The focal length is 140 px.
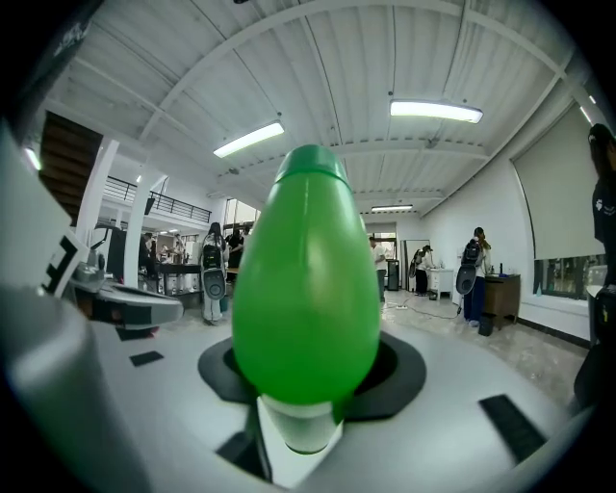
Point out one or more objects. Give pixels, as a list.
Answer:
- bottle (307, 278)

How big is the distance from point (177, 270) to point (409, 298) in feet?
17.548

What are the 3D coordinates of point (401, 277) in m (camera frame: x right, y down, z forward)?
(3.227, 1.179, 4.491)

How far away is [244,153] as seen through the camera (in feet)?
7.812

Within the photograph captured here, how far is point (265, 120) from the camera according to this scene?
1.676 m

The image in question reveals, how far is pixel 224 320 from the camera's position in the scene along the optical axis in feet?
7.109

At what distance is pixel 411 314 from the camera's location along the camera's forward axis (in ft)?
7.798

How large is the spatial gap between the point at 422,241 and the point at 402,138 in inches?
152.78

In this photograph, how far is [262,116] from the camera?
1.606 m

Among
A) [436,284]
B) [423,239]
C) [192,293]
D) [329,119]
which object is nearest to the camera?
[329,119]

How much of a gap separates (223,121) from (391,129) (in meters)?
2.471

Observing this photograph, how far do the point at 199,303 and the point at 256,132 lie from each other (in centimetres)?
345.2

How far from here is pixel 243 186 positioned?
366.4cm

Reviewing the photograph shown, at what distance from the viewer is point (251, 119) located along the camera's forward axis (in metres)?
1.632

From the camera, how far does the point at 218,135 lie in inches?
71.81

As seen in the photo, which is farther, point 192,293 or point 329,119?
point 192,293

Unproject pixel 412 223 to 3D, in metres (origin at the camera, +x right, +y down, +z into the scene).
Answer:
(3.662, -0.707, 4.498)

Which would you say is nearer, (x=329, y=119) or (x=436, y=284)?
(x=329, y=119)
